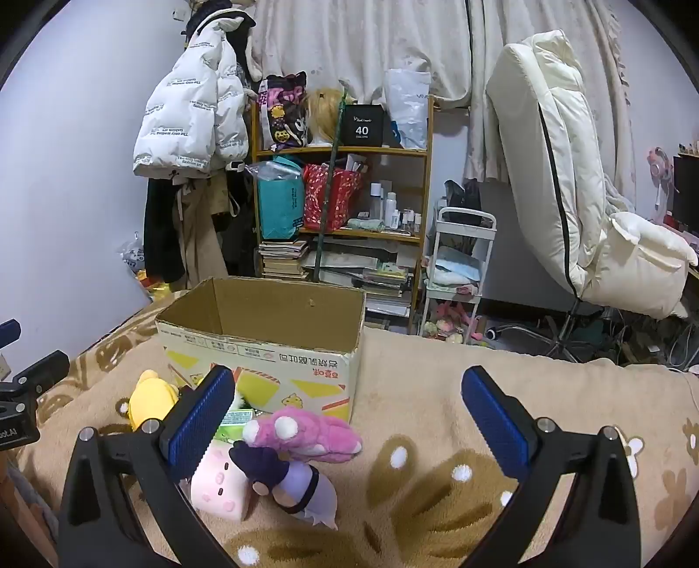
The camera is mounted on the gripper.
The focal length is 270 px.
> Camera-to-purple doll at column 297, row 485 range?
17.4 cm.
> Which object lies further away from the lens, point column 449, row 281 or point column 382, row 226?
Point column 382, row 226.
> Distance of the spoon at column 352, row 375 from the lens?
Not visible.
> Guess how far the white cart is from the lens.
89.3 cm.
